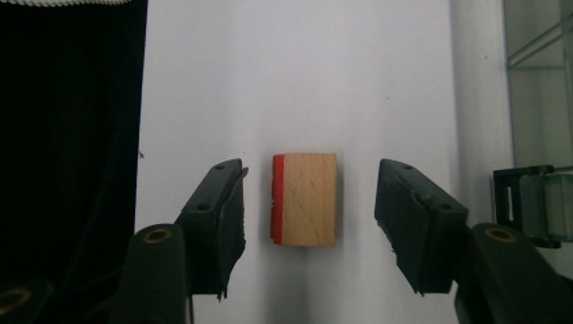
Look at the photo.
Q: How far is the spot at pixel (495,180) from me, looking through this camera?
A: 116 millimetres
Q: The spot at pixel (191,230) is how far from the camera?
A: 66 millimetres
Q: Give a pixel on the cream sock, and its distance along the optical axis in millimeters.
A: No cream sock in view, so I can't say.
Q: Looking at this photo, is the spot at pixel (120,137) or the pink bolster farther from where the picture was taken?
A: I don't see any pink bolster in this image.
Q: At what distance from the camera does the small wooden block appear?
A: 113 millimetres
